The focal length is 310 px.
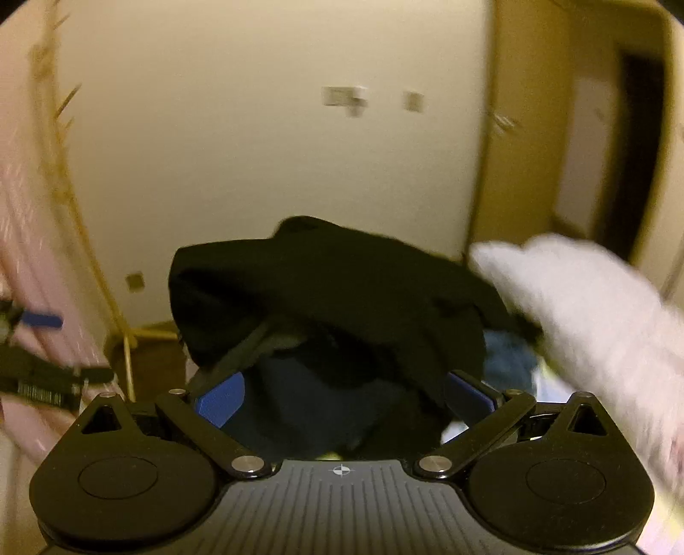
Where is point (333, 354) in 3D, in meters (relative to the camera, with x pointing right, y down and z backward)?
(0.000, 0.079, -0.400)

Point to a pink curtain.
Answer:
[25,257]

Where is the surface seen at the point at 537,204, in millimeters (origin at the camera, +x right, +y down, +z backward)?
(1078, -472, -1367)

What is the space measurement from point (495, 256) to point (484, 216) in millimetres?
696

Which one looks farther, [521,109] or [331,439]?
[521,109]

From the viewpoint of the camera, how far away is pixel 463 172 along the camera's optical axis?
122.6 cm

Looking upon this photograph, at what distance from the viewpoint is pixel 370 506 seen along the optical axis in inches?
1.78

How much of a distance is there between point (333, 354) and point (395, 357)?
3.23 inches

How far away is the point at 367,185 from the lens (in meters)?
1.16

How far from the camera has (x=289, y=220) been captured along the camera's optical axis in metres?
0.51

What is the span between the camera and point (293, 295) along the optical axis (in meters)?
0.36

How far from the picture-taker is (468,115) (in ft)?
3.61

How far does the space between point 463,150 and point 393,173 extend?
0.36 m

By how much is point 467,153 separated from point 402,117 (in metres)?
0.36

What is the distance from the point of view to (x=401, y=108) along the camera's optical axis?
3.350ft

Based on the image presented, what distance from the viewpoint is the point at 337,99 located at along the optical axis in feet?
3.12

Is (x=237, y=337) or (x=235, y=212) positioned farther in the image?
(x=235, y=212)

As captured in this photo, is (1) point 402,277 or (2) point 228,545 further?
(1) point 402,277
